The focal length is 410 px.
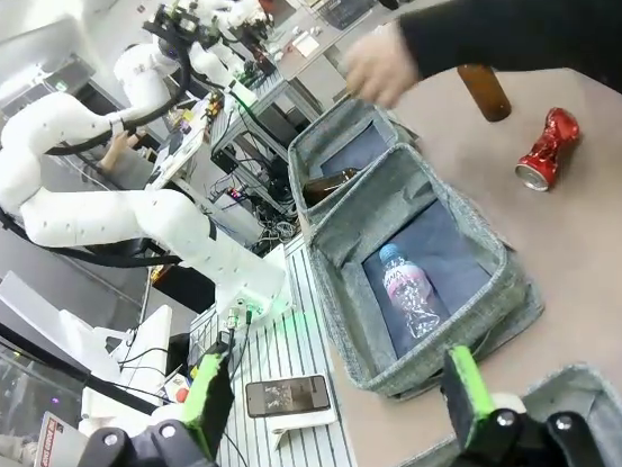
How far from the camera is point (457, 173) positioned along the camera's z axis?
2.024 feet

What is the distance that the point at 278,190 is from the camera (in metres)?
2.564

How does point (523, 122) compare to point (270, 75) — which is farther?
point (270, 75)

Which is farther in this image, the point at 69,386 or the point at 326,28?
the point at 69,386

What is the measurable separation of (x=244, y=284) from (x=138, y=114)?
0.483 metres

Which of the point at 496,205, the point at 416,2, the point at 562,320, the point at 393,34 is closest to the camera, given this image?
the point at 562,320

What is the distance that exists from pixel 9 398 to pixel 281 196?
2.415m

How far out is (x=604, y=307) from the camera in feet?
1.129

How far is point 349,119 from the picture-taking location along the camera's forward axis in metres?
0.884

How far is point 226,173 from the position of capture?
2453 millimetres

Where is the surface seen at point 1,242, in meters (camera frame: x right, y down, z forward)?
(-3.051, 0.066, 3.177)

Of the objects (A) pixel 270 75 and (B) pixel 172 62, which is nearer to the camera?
(B) pixel 172 62

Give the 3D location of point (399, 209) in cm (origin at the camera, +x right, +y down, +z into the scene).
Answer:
(13.7, -3.7, 61.5)

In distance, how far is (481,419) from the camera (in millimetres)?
94

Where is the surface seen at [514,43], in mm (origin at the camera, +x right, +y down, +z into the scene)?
(220, -210, 371)

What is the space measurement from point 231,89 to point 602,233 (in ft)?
6.853

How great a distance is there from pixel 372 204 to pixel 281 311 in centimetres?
42.7

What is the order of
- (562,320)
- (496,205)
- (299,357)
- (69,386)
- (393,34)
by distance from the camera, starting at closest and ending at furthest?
(562,320) < (393,34) < (496,205) < (299,357) < (69,386)

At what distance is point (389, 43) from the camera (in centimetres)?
44.1

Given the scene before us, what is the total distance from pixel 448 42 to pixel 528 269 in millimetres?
283

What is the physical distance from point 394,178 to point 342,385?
1.018 ft

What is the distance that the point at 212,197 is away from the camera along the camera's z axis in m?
2.423

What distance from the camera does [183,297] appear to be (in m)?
2.317
